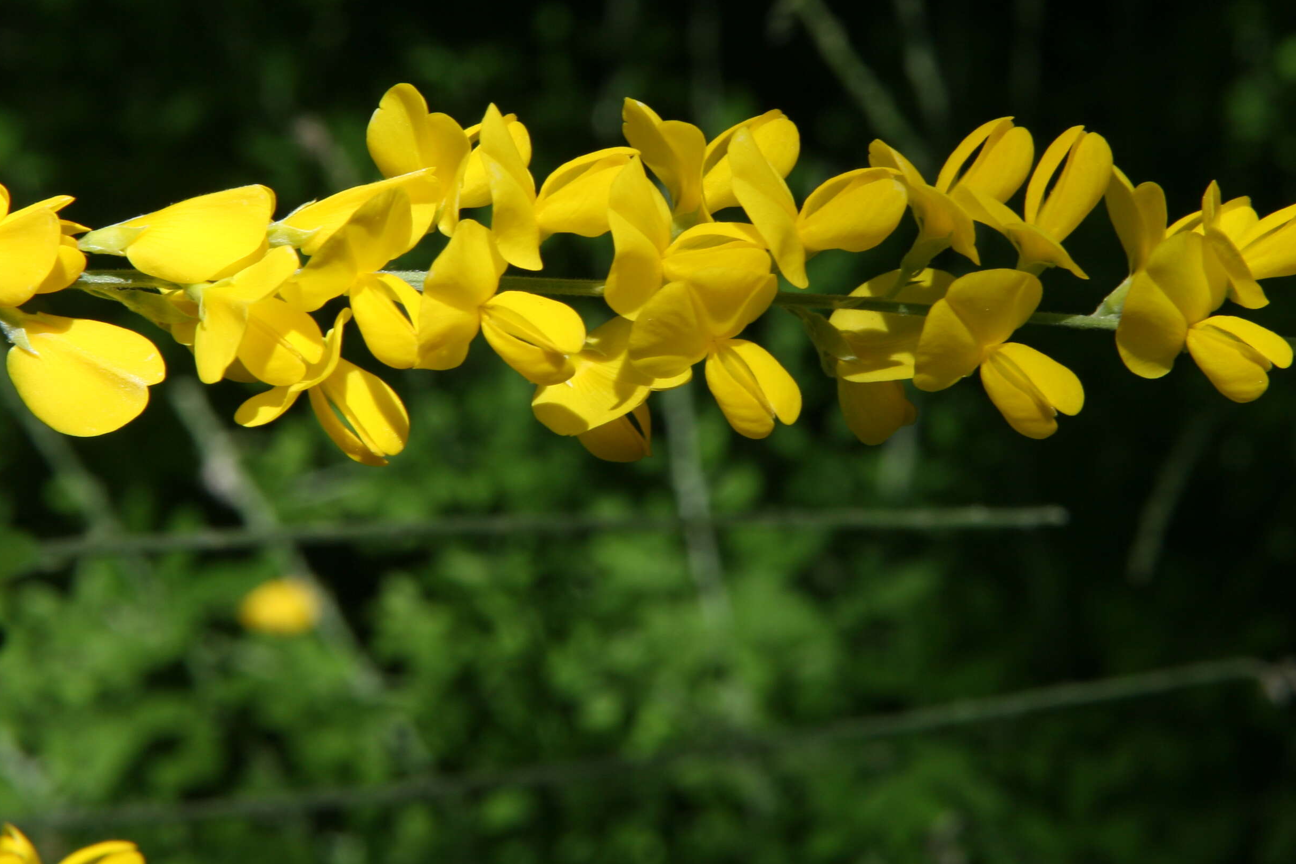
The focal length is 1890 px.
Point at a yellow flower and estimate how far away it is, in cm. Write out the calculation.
Location: (194, 235)
Edges: (82, 248), (270, 222)
Apparent size = √((270 − 82)² + (248 − 222)²) = 190 px
True size ≈ 1.7 cm
Distance = focal length × true size ÷ apparent size = 1890 × 1.7 ÷ 190 = 16.9 cm
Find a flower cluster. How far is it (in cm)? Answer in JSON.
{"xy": [650, 286], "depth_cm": 17.6}
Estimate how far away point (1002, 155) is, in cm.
18.1
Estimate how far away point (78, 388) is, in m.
0.173
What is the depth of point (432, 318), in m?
0.171
